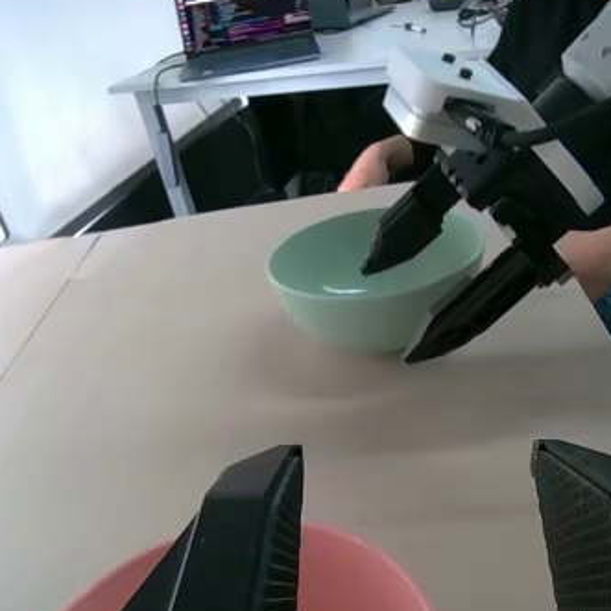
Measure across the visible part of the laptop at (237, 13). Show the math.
Physical span ~ 20.8 cm
Edge pixels: (180, 22), (304, 4)
Apparent span = sqrt((304 - 180)**2 + (22 - 4)**2) = 125 px
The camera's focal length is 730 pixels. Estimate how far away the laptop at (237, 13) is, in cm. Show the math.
Distance from the camera = focal length * physical span / apparent span = 730 * 20.8 / 125 = 121.5 cm
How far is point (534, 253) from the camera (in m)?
0.332
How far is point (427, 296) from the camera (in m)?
0.379
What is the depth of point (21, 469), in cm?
38.8
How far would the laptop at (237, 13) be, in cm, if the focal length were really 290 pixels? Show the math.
Distance from the camera = focal length * physical span / apparent span = 290 * 20.8 / 125 = 48.3 cm
